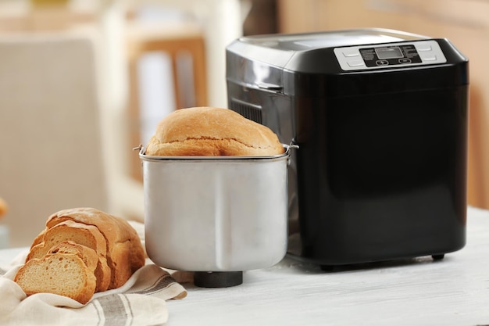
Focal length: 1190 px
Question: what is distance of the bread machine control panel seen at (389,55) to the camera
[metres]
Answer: It's 1.377 m away.

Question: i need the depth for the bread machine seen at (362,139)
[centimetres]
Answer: 135.8 cm or so.

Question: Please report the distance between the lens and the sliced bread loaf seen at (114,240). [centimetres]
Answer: Close to 130.4 cm.

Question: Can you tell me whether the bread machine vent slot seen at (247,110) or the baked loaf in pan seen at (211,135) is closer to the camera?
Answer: Should be the baked loaf in pan.

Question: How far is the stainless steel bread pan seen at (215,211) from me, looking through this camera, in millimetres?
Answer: It's 1273 mm away.

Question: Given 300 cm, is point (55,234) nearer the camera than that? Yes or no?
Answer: Yes

